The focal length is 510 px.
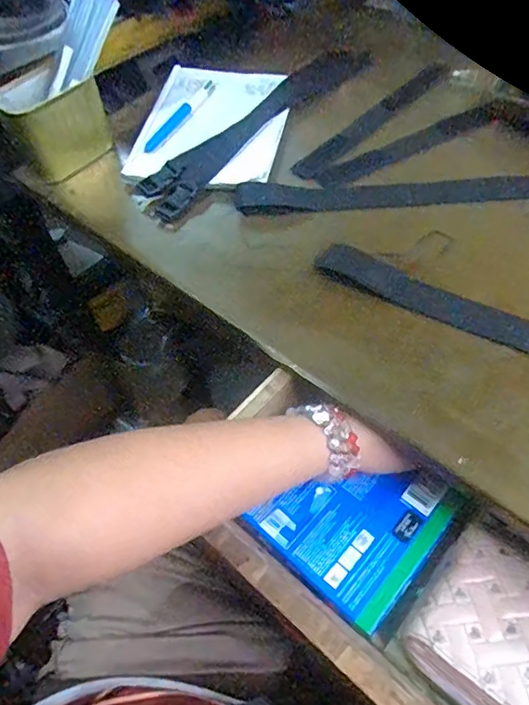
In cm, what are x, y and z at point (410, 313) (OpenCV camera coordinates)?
(11.6, -3.1, 40.1)

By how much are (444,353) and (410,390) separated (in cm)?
4.1

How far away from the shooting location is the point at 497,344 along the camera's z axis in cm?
38.3

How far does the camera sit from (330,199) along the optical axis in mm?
467

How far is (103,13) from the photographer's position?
1.457 ft

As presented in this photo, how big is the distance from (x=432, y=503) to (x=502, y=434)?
78mm

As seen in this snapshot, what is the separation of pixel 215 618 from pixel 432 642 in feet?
0.550

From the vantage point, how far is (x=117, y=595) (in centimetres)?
40.4

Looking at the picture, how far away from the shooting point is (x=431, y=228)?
44.9 centimetres

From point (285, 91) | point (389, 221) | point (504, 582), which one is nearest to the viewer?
point (504, 582)

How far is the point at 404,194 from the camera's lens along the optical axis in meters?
0.476

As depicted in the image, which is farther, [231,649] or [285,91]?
[285,91]

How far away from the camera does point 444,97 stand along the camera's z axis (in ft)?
1.806

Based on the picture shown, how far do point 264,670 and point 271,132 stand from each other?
48.8 cm

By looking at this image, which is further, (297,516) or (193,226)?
(193,226)

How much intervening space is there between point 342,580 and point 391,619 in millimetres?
51

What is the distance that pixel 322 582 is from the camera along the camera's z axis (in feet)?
1.170

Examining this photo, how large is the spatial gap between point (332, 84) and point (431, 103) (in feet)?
0.358

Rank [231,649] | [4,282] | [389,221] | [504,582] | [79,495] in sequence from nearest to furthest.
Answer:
[79,495] → [504,582] → [231,649] → [389,221] → [4,282]

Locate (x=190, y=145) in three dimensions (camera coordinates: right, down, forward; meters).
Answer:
(-0.075, -0.211, 0.516)

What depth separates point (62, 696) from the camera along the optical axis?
1.174 feet

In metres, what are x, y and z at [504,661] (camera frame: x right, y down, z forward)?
(0.145, 0.187, 0.306)

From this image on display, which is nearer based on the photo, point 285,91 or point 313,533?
point 313,533
